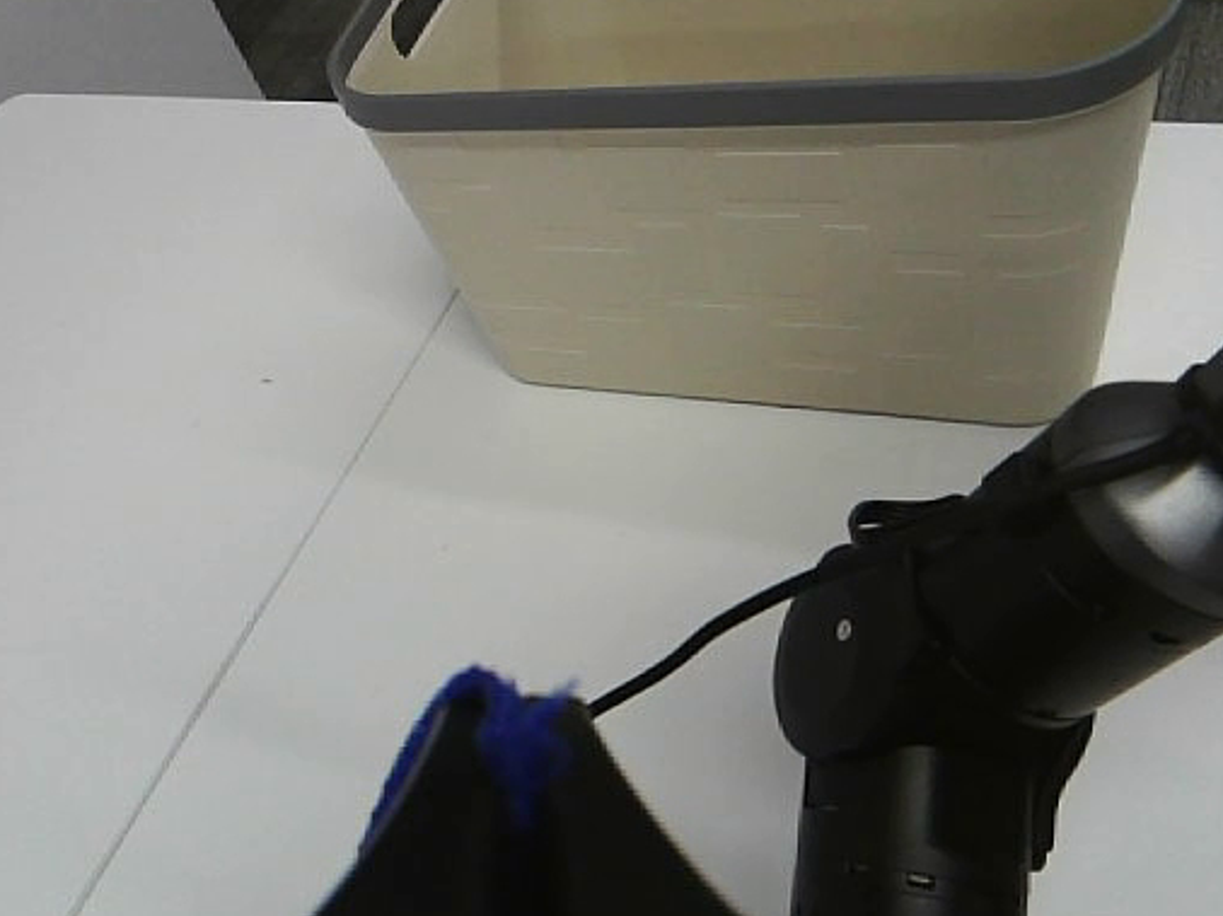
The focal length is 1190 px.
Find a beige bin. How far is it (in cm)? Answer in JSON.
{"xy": [825, 175], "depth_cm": 48.1}
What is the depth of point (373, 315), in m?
0.78
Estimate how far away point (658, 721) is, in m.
0.54
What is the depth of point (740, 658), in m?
0.55
